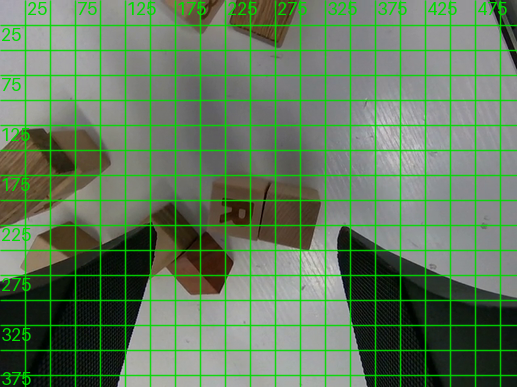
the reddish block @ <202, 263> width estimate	0.038 m
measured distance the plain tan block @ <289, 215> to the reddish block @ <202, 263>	0.058 m
